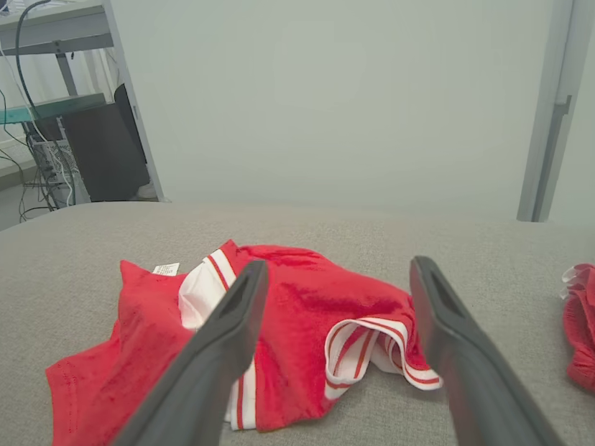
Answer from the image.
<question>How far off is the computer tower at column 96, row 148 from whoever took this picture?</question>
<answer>171.5cm.</answer>
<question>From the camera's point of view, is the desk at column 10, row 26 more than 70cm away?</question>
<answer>Yes.</answer>
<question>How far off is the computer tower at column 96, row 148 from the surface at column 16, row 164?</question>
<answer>121.7cm.</answer>
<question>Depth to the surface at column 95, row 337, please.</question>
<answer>33.5cm.</answer>
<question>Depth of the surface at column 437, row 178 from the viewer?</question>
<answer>79.1cm.</answer>
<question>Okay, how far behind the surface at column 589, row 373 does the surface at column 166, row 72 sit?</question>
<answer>72.6cm.</answer>
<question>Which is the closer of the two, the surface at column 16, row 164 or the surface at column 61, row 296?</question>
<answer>The surface at column 61, row 296.</answer>
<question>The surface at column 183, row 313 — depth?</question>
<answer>27.7cm.</answer>
